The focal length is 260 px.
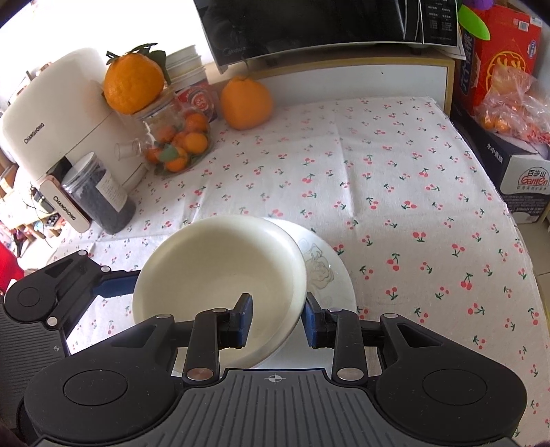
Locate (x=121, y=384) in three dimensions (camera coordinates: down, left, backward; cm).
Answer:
(3.6, 3.7, -4.6)

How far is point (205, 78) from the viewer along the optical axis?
407 mm

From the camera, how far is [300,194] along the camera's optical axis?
0.30 m

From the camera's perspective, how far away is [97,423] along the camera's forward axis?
0.03 m

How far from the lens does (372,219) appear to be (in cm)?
25.5

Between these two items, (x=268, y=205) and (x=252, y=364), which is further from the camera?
(x=268, y=205)

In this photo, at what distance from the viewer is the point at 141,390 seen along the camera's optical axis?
4.7cm

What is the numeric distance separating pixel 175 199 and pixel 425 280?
334 mm

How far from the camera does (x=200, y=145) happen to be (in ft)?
1.28

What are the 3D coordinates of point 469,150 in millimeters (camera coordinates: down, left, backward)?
(-125, -279, -277)

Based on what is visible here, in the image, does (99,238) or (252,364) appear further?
(99,238)

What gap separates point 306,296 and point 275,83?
46.0cm

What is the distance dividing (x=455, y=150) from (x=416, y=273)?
0.22 metres

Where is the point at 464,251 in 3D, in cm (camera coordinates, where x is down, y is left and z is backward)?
(1.3, -18.6, -20.4)

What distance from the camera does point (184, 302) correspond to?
16.3 cm

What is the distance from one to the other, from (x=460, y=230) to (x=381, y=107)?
0.29 metres

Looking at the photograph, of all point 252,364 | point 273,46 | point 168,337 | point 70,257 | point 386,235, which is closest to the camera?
point 168,337

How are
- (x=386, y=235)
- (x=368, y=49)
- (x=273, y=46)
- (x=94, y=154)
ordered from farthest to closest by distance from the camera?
(x=368, y=49)
(x=273, y=46)
(x=94, y=154)
(x=386, y=235)

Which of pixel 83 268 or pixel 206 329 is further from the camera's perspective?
pixel 83 268

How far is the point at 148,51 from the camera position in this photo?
0.28m

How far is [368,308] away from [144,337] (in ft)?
0.59

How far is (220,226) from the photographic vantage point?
16.3 cm

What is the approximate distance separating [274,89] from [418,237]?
1.293ft
